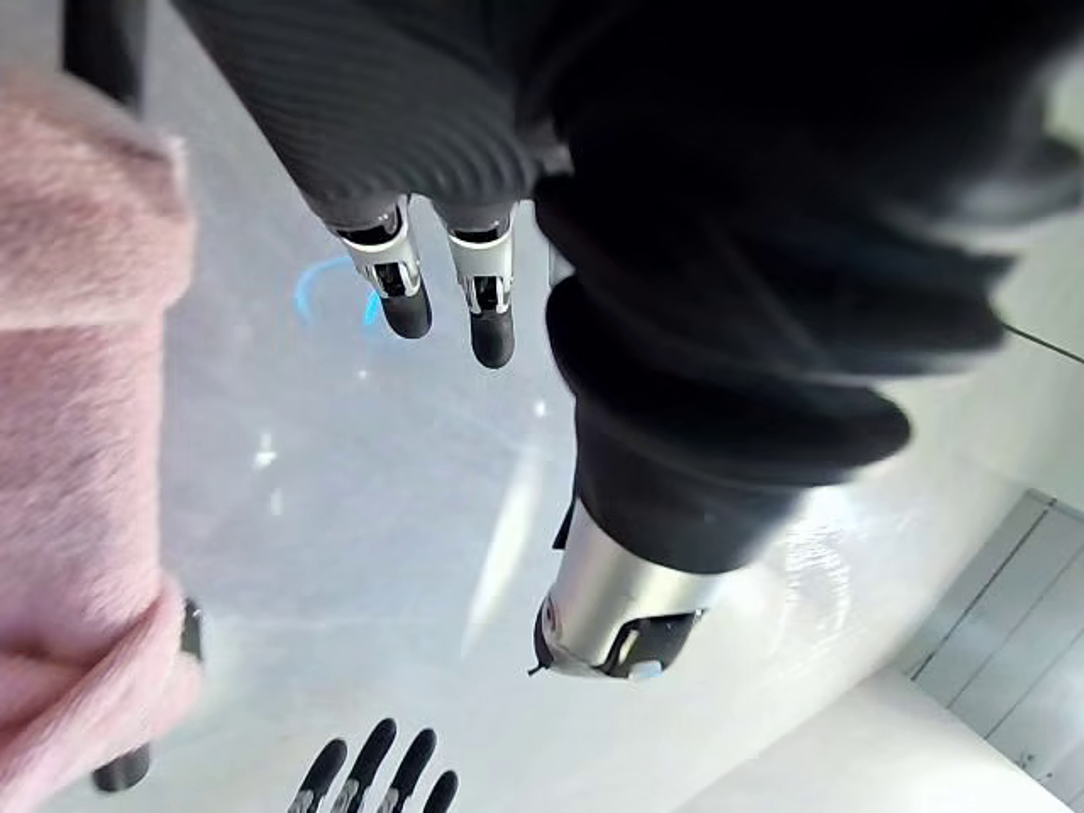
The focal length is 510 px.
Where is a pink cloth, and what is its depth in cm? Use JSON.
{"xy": [75, 424], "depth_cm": 10.8}
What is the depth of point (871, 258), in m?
0.051
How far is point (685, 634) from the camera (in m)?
0.115
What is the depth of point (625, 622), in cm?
10.8
